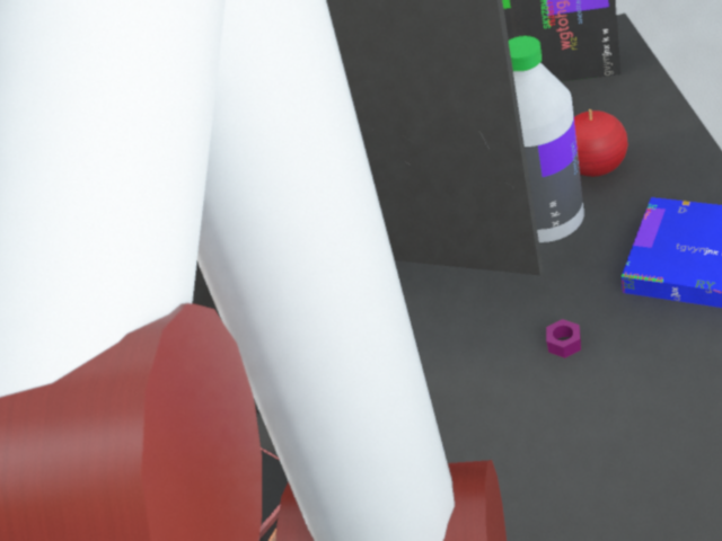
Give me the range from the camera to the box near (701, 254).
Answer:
85.1cm
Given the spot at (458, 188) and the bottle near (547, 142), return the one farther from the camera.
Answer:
the bottle near (547, 142)
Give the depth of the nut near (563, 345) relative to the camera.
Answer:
82.4cm
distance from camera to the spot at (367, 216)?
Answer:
41.5cm
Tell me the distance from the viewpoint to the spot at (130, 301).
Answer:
30.6cm
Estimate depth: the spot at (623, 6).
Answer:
258.7cm
